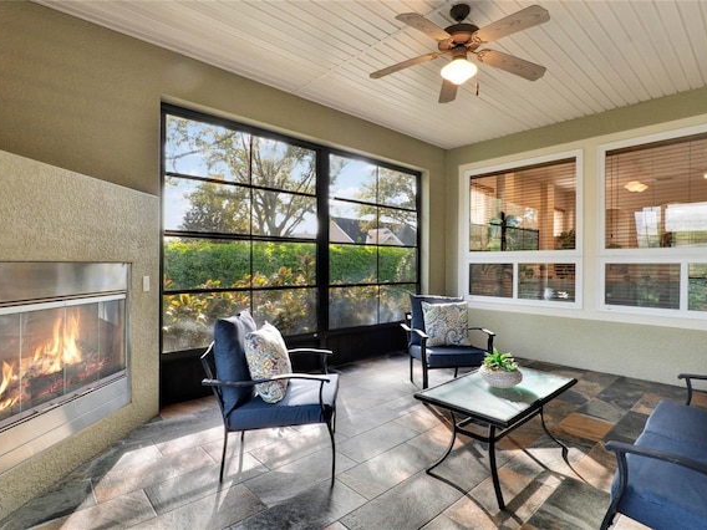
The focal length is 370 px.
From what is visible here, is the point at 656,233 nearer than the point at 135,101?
No

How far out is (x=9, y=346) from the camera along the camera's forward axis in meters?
2.02

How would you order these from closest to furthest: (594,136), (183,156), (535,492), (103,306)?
(535,492), (103,306), (183,156), (594,136)

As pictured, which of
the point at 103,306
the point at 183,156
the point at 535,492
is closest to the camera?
the point at 535,492

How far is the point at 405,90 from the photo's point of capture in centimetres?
387

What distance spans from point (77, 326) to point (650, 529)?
11.0 ft

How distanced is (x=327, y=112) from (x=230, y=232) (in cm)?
184

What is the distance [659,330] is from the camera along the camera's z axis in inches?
156

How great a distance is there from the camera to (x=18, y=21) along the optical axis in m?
2.52

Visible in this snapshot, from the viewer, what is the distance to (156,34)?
2.99 meters

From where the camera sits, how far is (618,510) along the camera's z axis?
59.1 inches

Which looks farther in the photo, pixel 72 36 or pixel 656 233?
pixel 656 233

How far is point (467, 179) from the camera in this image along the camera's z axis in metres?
5.67

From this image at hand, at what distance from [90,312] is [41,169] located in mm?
964

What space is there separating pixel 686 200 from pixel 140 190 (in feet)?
17.4

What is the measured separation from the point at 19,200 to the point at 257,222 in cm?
203

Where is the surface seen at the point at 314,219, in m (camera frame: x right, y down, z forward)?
(-0.45, -0.53, 4.36)

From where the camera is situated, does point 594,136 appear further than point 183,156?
Yes

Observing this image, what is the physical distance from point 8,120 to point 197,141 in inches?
51.9

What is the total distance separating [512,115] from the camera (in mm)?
4486

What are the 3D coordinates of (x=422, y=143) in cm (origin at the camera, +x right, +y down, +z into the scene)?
(103, -180, 551)

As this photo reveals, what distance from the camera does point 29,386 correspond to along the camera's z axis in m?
2.13

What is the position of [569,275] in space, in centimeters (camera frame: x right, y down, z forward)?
(274, 13, 467)
